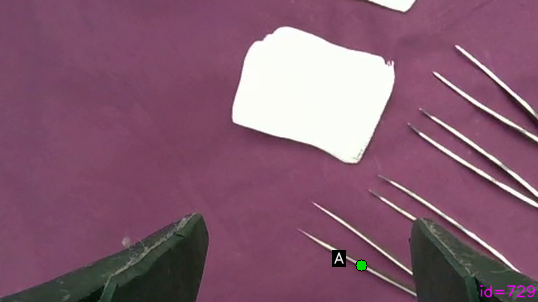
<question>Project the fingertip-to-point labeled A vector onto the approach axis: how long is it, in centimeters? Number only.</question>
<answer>2.7</answer>
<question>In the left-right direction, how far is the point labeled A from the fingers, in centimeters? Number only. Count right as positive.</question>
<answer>+2.5</answer>
